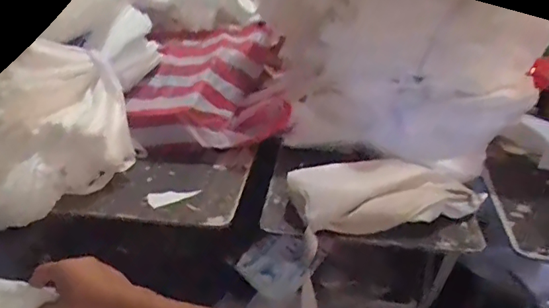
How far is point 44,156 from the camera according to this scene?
37.23 inches

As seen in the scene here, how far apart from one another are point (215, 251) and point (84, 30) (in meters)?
0.581

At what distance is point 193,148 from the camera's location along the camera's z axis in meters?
1.099

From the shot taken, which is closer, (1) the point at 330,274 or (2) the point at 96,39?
(2) the point at 96,39

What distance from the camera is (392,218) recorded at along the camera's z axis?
3.152 ft

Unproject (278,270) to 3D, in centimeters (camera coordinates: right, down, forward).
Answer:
(0.9, 27.9, 121.6)

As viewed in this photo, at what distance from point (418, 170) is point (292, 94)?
0.347 m

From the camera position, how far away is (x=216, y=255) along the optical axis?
124.1 centimetres

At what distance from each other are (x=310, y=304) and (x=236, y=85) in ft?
1.704

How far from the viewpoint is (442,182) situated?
1001 mm

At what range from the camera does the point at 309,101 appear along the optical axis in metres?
1.184

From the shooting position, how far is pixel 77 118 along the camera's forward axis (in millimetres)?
1004

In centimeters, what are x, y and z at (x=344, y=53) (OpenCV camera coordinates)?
(15.4, -22.3, 112.3)

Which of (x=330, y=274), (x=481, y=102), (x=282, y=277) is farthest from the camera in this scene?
(x=330, y=274)

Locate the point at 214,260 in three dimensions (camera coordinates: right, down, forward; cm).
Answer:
(-14.7, 26.2, 124.9)

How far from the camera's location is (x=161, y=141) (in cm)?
111.0

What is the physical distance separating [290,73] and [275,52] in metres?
0.218

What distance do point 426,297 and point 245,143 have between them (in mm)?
630

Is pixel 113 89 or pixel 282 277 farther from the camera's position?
pixel 282 277

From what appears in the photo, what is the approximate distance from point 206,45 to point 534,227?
80.6cm

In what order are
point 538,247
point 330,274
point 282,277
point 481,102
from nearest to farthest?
point 538,247
point 481,102
point 282,277
point 330,274

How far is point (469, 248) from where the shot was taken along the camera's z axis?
912mm

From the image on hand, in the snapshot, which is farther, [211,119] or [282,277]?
[282,277]
